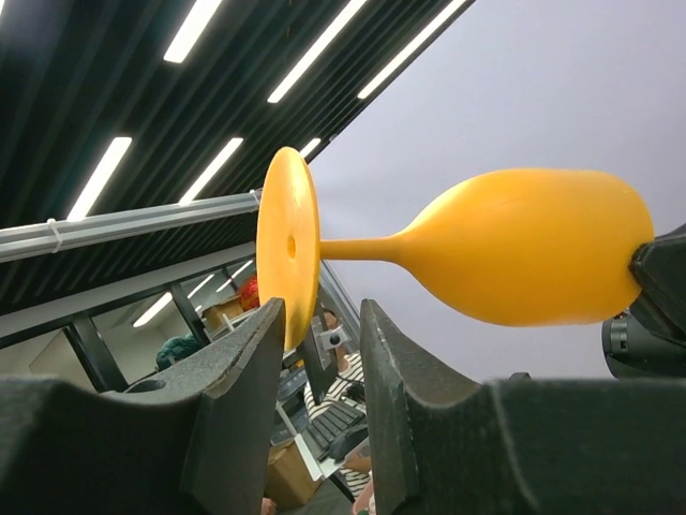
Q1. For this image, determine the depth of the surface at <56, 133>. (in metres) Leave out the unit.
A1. 2.09

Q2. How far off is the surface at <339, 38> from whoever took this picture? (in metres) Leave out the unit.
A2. 2.76

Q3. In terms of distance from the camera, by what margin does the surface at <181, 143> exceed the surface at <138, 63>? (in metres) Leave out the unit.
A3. 0.73

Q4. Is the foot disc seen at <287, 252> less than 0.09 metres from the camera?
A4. No.

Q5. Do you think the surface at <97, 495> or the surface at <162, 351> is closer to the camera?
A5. surface at <97, 495>

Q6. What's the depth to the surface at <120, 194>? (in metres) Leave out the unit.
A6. 2.83

